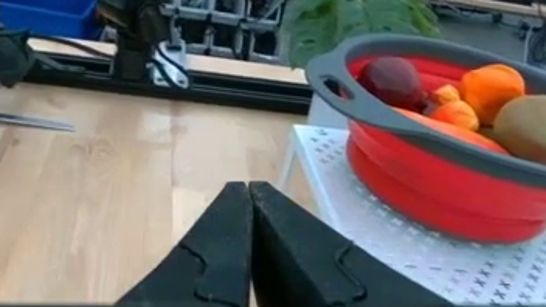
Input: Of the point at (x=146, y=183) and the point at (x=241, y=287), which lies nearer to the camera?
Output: The point at (x=241, y=287).
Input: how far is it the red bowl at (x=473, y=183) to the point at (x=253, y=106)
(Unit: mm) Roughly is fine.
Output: About 474 mm.
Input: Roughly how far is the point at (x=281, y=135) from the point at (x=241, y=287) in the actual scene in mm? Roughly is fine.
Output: About 632 mm.
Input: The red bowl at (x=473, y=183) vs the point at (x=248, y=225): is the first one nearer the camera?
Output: No.
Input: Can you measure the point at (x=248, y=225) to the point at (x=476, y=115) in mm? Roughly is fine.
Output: About 329 mm.
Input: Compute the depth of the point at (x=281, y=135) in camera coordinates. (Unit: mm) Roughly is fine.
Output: About 694 mm.
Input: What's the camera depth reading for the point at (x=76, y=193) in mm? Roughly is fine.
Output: About 491 mm.
